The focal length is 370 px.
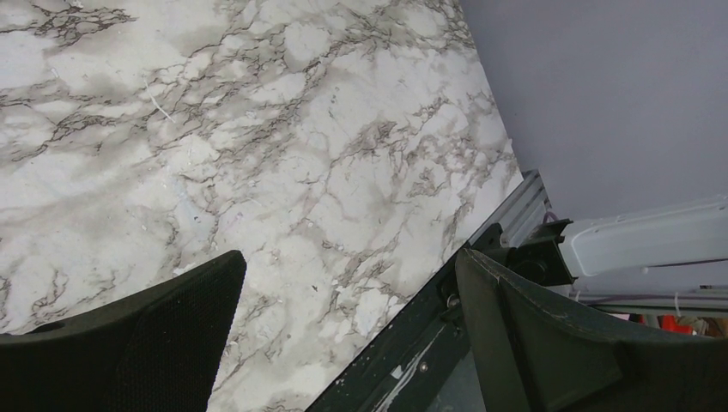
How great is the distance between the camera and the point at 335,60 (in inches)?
17.50

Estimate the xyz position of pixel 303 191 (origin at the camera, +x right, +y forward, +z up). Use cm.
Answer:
(-6.7, 38.9, 2.0)

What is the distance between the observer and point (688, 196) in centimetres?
61.6

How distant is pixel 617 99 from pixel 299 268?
597 mm

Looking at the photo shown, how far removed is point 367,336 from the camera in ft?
1.372

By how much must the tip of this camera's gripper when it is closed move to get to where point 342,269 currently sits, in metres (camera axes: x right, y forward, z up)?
(-0.020, 0.259, -0.046)

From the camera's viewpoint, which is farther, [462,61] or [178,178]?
[462,61]

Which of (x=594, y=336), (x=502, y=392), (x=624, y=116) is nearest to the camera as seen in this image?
(x=594, y=336)

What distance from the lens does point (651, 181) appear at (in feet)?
2.100

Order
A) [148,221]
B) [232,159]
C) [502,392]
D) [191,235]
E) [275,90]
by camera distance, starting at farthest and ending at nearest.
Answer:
[275,90] > [232,159] > [191,235] > [148,221] > [502,392]

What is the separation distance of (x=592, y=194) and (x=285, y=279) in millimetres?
630

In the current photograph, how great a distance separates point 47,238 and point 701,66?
31.15 inches

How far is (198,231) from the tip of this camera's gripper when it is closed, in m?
0.213

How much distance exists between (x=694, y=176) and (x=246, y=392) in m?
0.726

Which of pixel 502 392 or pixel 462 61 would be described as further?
pixel 462 61

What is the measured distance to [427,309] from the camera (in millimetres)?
491

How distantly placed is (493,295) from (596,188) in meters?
0.721

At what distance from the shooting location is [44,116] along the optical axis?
10.05 inches

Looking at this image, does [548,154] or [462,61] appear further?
[548,154]

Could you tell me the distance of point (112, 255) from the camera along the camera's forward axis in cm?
27.1

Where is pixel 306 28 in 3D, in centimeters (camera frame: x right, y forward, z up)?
(-7.0, 42.2, 20.7)

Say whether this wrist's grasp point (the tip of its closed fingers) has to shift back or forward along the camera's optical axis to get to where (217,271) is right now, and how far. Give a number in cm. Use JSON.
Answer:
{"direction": "back", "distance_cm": 2.8}

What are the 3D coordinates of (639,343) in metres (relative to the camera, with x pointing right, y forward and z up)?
(0.040, 0.054, -0.020)

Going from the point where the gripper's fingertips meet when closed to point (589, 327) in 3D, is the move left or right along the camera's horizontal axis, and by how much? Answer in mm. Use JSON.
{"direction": "right", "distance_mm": 51}

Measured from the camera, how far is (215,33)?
34.8cm

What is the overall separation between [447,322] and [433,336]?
0.105ft

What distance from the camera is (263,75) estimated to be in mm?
376
